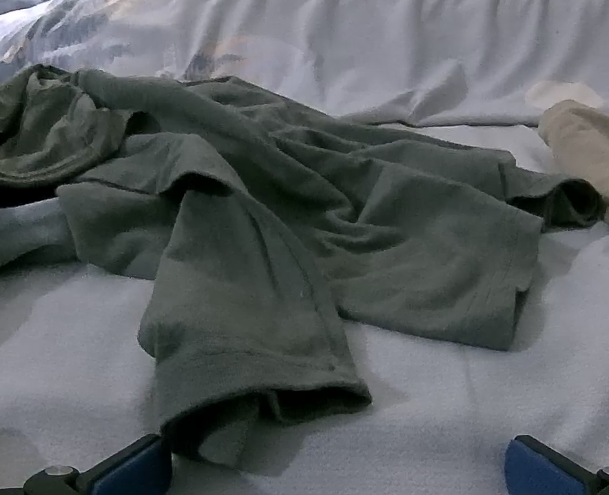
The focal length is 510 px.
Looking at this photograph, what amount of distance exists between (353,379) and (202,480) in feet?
0.186

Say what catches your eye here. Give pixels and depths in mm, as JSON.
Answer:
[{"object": "pale rumpled duvet", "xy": [406, 23], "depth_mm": 656}]

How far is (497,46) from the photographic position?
0.624m

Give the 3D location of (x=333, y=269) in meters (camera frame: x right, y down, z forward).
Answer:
(0.013, 0.009, 0.226)

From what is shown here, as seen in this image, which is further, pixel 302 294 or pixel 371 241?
pixel 371 241

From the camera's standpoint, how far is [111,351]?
0.189 meters

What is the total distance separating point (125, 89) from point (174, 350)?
0.226m

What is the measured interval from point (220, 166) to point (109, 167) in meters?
0.082

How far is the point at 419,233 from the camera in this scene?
0.830 ft

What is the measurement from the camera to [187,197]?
0.806 feet

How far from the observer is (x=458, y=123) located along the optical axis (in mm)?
509

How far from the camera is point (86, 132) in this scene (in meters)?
0.290

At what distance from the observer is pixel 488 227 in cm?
23.4

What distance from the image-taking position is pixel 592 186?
268 mm

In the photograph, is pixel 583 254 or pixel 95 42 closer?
pixel 583 254

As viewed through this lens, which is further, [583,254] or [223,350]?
[583,254]

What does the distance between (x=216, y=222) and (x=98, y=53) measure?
2.072ft

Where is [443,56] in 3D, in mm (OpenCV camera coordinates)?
(178, -257, 633)
